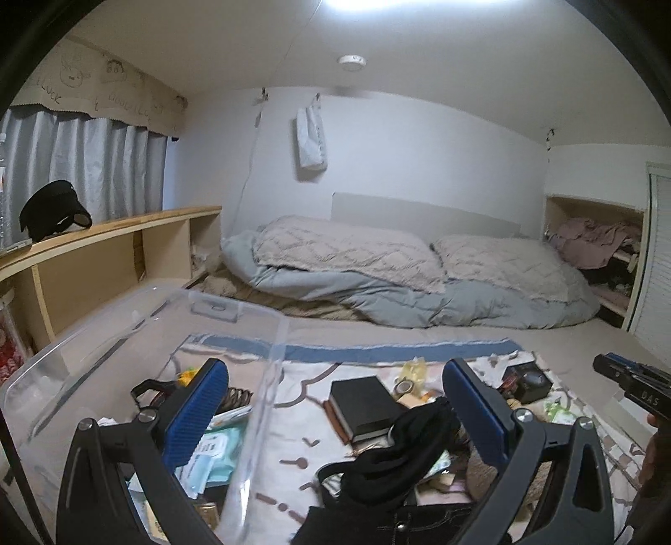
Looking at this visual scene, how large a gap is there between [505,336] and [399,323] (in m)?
0.401

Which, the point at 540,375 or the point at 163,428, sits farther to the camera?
the point at 540,375

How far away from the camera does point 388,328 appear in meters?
0.800

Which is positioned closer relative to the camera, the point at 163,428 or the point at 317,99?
the point at 163,428

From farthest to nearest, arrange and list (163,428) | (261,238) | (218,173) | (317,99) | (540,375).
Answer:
(218,173) > (317,99) > (261,238) > (540,375) > (163,428)

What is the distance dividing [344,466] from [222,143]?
1359 mm

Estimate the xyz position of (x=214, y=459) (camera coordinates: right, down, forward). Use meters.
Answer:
(-0.127, 0.185, 0.210)

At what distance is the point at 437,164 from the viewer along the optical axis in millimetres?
1141

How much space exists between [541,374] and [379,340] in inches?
18.35

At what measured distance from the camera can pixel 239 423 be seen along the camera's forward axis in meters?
0.309

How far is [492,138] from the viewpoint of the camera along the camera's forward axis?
1.083 metres

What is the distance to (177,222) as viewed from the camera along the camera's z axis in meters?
0.848

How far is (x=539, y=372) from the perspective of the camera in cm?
45.0

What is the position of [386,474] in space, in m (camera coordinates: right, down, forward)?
(0.068, 0.239, 0.261)

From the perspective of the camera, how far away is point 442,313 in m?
0.824

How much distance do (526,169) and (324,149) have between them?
48.88 inches

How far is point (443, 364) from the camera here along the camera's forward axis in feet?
1.846
